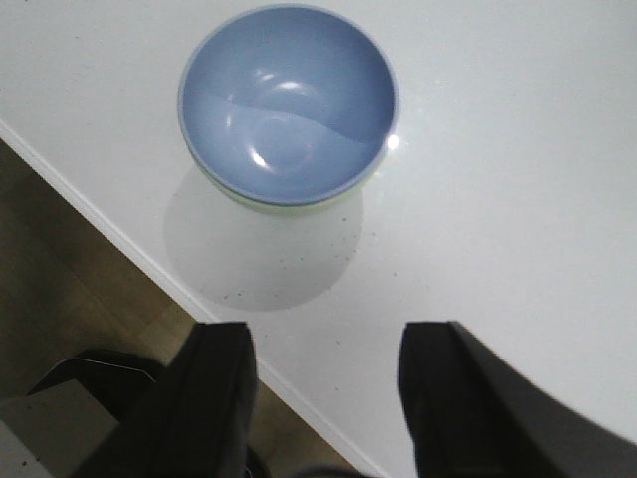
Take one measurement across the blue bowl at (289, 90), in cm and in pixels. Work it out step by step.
True span ≈ 13.4 cm
Edge pixels: (178, 105), (395, 105)
Apparent span = 395 - 178 = 217 px
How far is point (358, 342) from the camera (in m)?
0.323
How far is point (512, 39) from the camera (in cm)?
42.2
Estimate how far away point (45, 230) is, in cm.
117.9
